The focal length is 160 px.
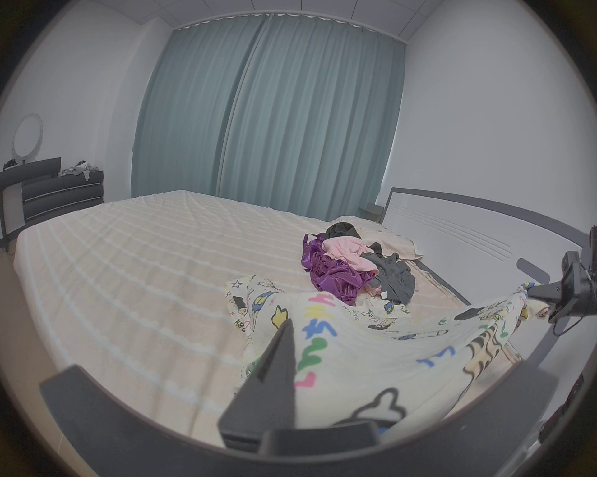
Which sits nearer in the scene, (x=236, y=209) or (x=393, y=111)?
(x=236, y=209)

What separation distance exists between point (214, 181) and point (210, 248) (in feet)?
4.694

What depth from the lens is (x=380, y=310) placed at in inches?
13.45

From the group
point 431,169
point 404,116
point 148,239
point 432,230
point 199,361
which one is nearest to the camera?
point 199,361

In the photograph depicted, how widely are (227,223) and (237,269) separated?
0.405 m

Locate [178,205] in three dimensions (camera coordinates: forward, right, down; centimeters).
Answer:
(86.2, -74.7, -20.7)

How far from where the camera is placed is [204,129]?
1413mm

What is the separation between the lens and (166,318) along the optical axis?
8.69 inches

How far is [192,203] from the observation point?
964mm

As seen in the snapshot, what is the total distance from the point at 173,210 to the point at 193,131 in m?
1.323

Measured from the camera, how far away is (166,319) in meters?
0.219

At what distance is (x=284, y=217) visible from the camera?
1170 mm

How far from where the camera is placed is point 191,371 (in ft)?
0.519

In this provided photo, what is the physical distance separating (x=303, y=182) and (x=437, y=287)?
1.415 metres

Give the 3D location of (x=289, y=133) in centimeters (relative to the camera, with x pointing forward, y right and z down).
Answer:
(144.2, -7.9, -105.0)

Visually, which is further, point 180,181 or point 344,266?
point 180,181

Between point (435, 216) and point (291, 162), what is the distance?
1329 mm

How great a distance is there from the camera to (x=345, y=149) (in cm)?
150.0

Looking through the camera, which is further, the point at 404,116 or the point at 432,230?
the point at 404,116

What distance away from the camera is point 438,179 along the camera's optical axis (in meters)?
0.774

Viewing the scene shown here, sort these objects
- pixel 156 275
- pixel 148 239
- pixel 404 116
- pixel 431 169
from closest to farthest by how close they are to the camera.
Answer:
1. pixel 156 275
2. pixel 148 239
3. pixel 431 169
4. pixel 404 116

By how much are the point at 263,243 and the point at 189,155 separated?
5.580 ft

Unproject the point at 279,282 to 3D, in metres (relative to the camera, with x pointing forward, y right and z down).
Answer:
(0.427, -0.048, 0.119)
